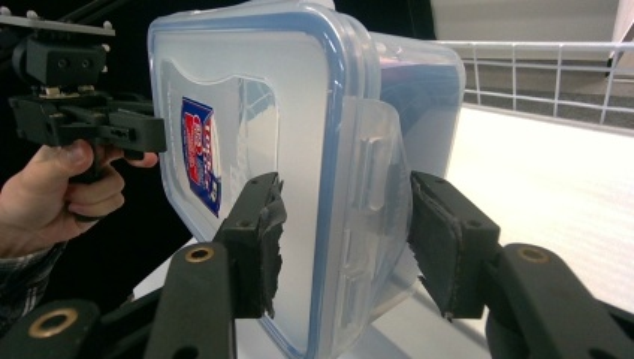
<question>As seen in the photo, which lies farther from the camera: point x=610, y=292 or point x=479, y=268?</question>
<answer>Point x=610, y=292</answer>
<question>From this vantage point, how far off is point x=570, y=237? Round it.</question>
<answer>14 inches</answer>
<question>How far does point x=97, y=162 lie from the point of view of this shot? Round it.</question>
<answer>11 inches</answer>
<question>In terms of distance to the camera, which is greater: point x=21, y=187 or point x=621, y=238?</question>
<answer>Point x=621, y=238</answer>
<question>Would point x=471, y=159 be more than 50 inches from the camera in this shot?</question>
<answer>No</answer>
